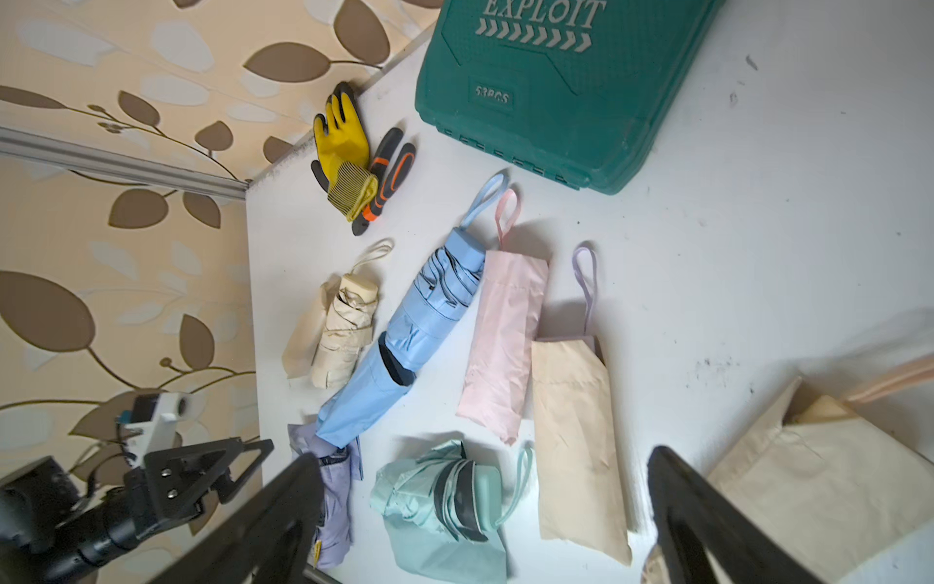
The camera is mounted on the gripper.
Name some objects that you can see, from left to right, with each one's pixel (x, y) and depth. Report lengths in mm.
- beige folded umbrella: [325, 344]; 467 mm
- purple folded umbrella: [338, 466]; 484 mm
- yellow black work glove: [339, 135]; 505 mm
- black orange pliers: [390, 183]; 431 mm
- teal folded umbrella: [442, 513]; 341 mm
- blue folded umbrella: [444, 287]; 356 mm
- pink folded umbrella: [512, 292]; 305 mm
- green plastic tool case: [575, 94]; 249 mm
- beige folded umbrella: [581, 501]; 269 mm

